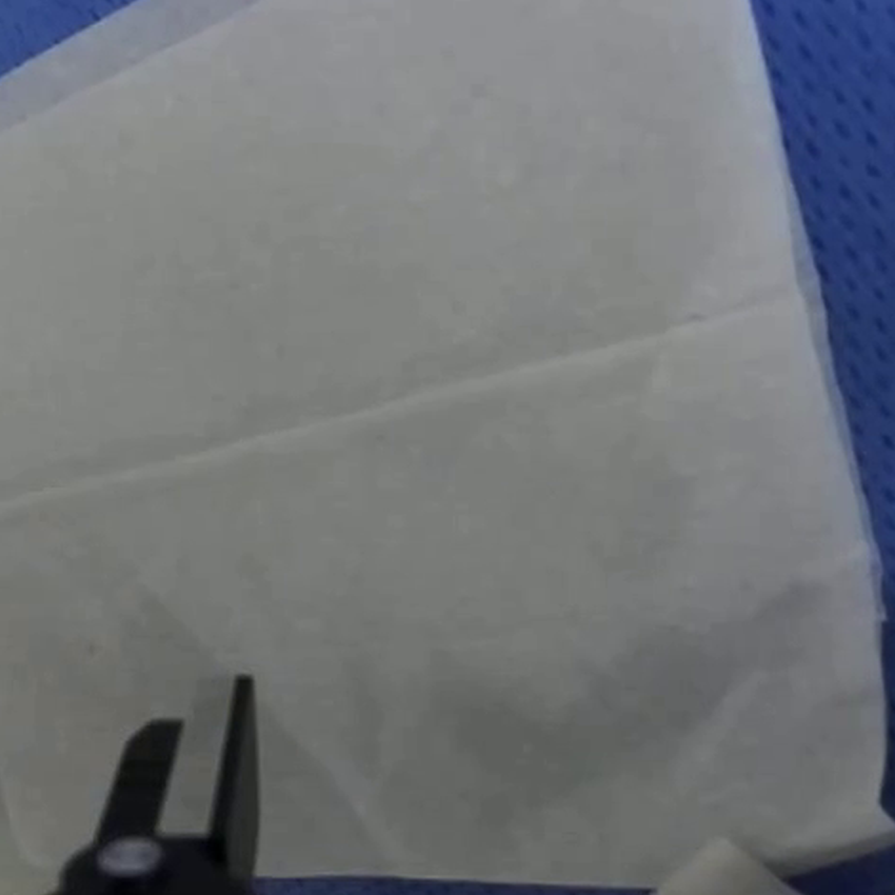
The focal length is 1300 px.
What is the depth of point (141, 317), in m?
0.234
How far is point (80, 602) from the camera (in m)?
0.267
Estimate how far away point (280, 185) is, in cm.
20.9
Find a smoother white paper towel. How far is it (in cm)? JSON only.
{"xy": [341, 345], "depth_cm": 21.4}
